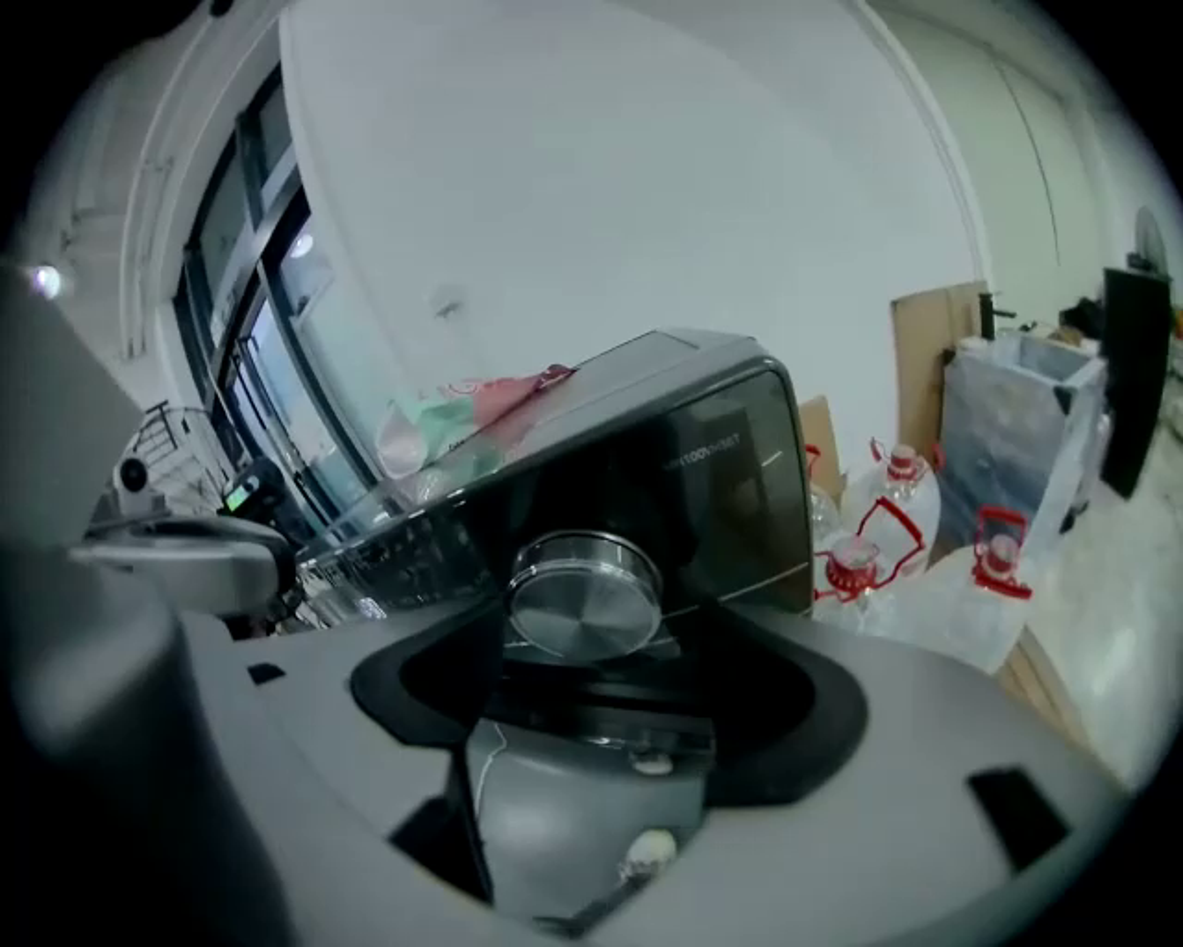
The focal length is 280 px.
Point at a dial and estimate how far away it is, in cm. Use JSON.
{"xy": [585, 592], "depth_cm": 7.2}
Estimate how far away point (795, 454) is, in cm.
8.9
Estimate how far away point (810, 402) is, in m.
0.729
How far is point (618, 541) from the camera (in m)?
0.104
